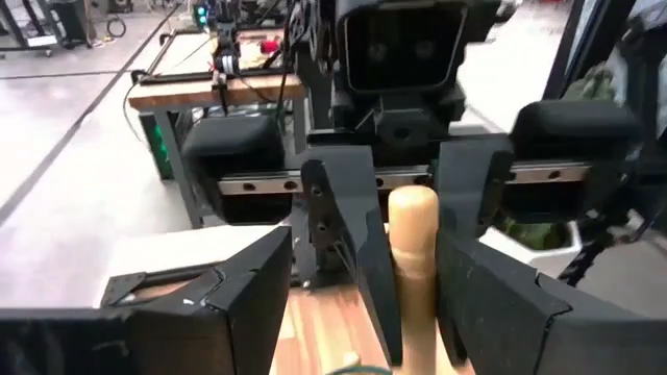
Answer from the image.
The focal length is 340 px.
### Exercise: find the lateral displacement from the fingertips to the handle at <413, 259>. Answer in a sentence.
The side-to-side move that centers the gripper on the handle at <413, 259> is 1.6 cm right.

